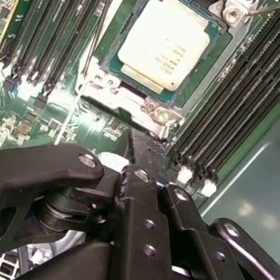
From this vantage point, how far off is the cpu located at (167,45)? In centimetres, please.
about 20.7 cm
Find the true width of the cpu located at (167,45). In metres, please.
about 0.043 m
